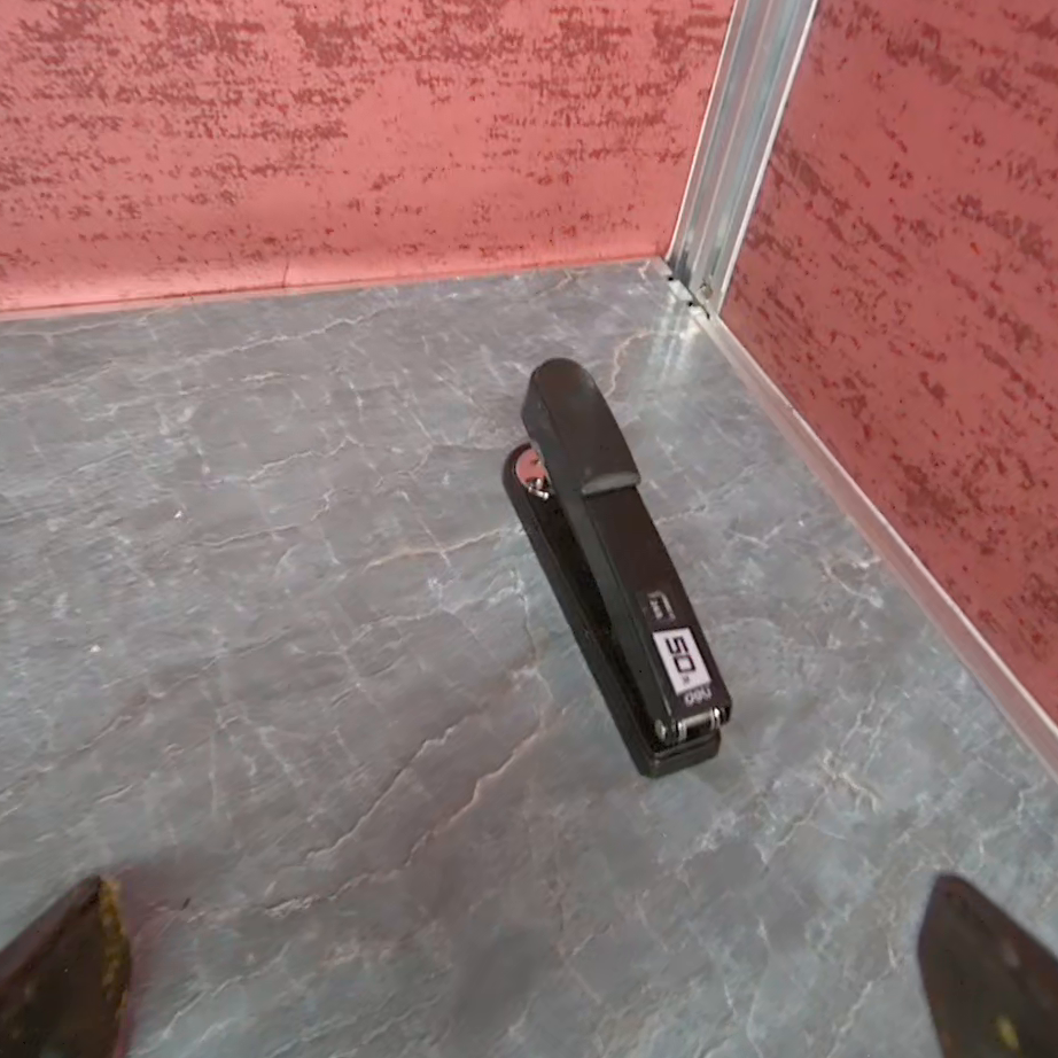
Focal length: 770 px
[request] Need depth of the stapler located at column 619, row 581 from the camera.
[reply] approx. 26.8 centimeters
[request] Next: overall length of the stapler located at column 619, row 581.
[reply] approx. 14.8 centimeters
